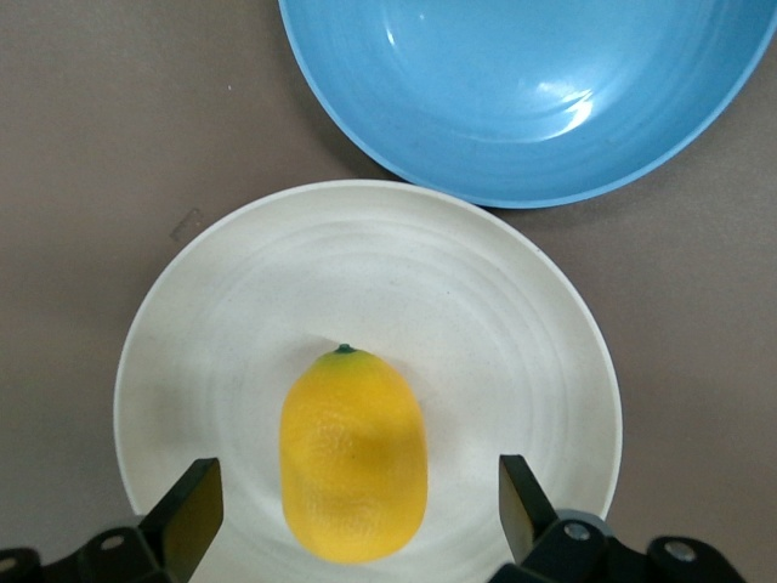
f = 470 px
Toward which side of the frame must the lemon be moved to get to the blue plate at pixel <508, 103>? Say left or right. Right.
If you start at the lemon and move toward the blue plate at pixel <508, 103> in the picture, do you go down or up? Up.
